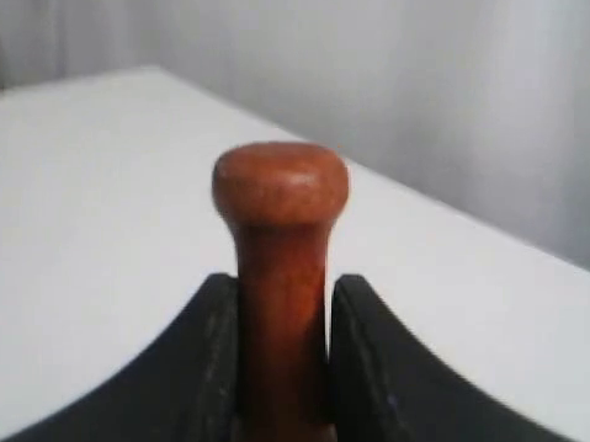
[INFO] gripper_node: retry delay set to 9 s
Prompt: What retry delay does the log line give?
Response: 9 s

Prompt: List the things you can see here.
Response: A reddish-brown object with a rounded knob end, two black gripper fingers, a plain white surface and a blurry grey background.

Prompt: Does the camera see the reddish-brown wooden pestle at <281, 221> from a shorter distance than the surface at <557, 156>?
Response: yes

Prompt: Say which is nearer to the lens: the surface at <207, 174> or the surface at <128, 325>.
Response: surface at <128, 325>

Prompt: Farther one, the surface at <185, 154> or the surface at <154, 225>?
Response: surface at <185, 154>

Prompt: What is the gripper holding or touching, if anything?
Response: A reddish-brown, knob-ended object

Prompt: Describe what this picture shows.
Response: Two black gripper fingers are on either side of a smooth reddish-brown object with a rounded top, above a plain white surface with a blurry grey area behind it.

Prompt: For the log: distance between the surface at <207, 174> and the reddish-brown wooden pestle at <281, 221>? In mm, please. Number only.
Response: 524

